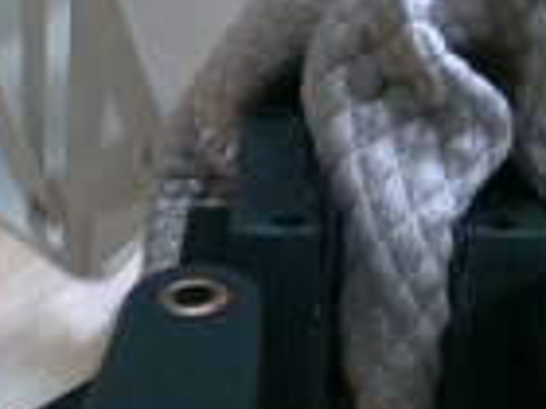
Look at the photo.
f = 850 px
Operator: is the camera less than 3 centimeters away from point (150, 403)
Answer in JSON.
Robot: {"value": false}
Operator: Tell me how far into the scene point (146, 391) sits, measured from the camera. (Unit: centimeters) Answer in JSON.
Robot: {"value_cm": 6.3}
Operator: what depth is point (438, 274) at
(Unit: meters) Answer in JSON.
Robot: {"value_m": 0.081}
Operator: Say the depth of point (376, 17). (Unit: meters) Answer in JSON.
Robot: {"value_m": 0.082}
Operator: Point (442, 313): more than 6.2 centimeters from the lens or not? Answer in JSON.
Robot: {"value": true}
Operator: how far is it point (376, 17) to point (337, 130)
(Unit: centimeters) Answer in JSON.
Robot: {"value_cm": 1.2}
